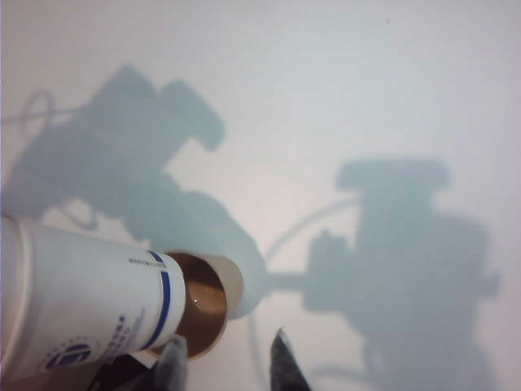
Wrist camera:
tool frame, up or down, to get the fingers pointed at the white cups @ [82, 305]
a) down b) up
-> a)
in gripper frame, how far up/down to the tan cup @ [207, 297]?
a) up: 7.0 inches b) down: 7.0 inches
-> b)
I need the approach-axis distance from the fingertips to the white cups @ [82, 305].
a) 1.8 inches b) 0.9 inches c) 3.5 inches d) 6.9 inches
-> a)
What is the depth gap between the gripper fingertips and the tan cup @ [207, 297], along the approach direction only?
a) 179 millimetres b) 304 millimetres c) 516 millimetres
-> a)
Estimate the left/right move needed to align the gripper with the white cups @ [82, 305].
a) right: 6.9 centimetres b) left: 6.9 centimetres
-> b)
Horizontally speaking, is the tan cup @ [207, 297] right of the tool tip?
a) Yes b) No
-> b)
